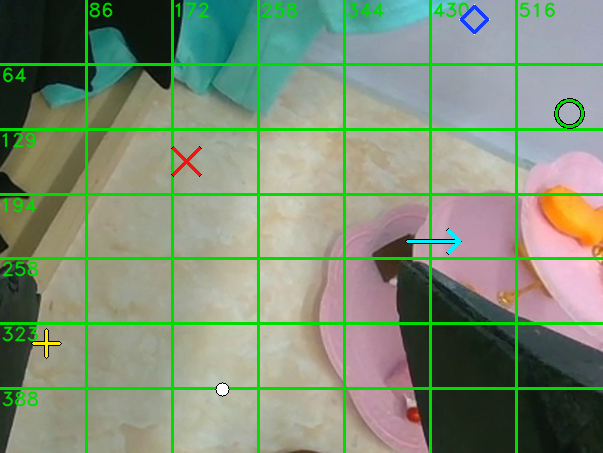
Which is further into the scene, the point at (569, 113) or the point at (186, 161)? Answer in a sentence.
The point at (569, 113) sits farther back.
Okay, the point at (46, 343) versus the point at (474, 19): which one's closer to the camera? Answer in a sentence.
It's the point at (46, 343).
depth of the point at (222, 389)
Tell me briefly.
About 53.6 centimeters from the camera.
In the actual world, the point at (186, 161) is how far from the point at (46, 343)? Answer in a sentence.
My estimate is 22.6 centimeters.
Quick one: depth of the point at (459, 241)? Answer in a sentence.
The depth is 55.9 centimeters.
